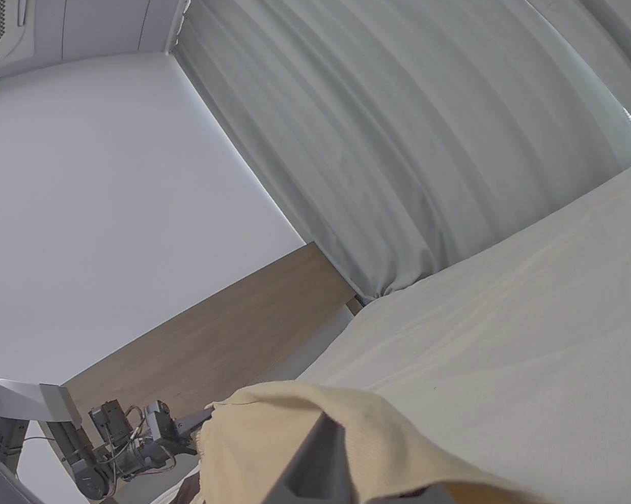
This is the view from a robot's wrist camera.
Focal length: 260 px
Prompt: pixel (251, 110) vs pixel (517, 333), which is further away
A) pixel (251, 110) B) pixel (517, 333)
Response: A

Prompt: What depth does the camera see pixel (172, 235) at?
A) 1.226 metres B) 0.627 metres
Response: A

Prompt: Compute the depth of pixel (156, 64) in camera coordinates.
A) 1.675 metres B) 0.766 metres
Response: A

